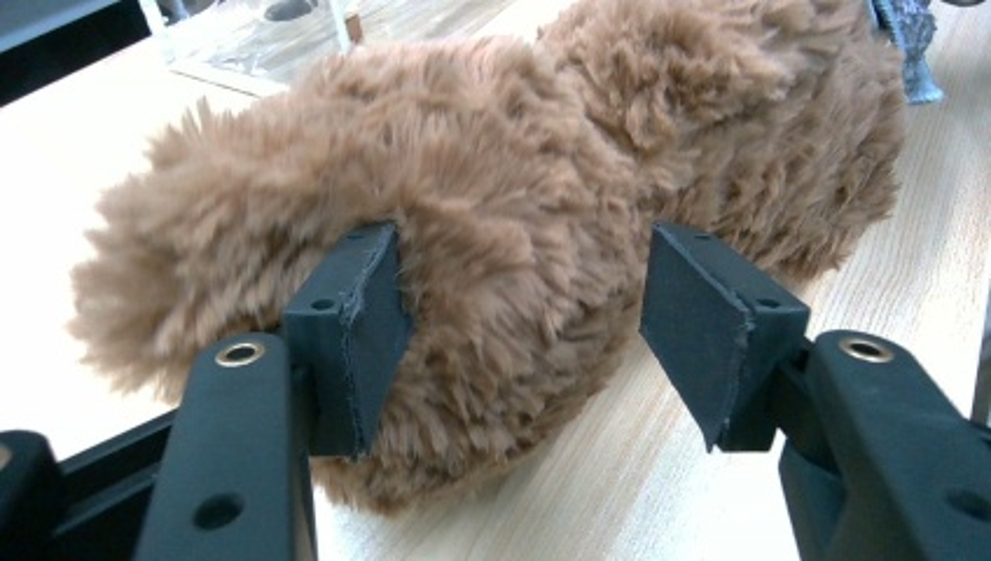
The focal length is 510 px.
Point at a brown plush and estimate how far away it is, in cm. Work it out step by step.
Location: (700, 113)
Opposite edges: (430, 46), (568, 419)
Apparent span = sqrt((568 - 430)^2 + (419 - 46)^2) = 398 px
Physical span: about 10.7 cm
Distance = focal length * physical span / apparent span = 510 * 10.7 / 398 = 13.7 cm
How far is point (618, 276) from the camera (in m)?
0.134
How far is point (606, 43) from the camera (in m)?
0.145
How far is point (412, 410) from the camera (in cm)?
11.7
